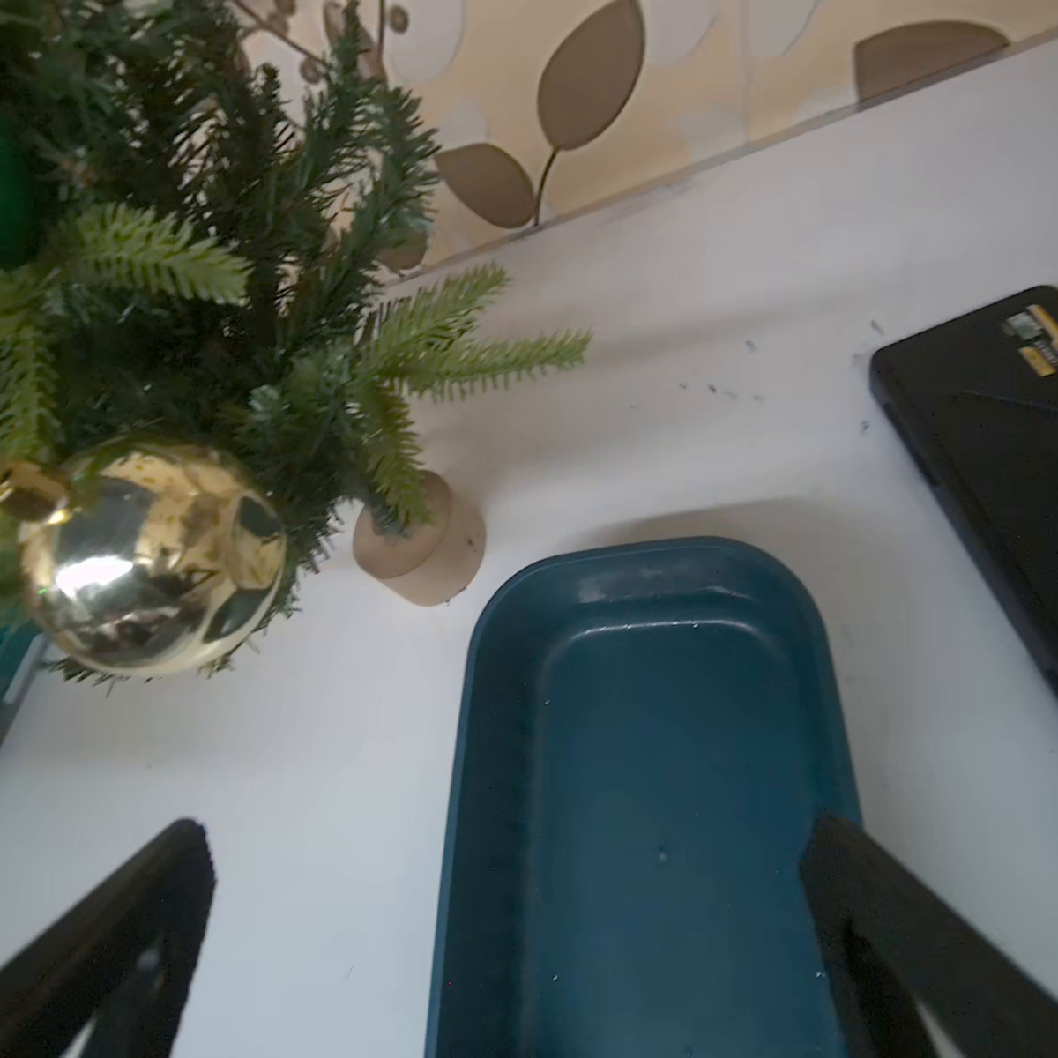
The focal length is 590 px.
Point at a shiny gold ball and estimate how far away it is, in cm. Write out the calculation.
Position in the image: (155, 560)
Opposite edges: (139, 675), (165, 444)
Span in pixels = √((165 − 139)² + (675 − 444)²) = 232 px
Real span ≈ 5.5 cm
Depth = focal length × real span ÷ span in pixels = 590 × 5.5 ÷ 232 = 14.0 cm
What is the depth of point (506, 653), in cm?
32.6
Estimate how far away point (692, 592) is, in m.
0.31
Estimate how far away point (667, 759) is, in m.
0.30
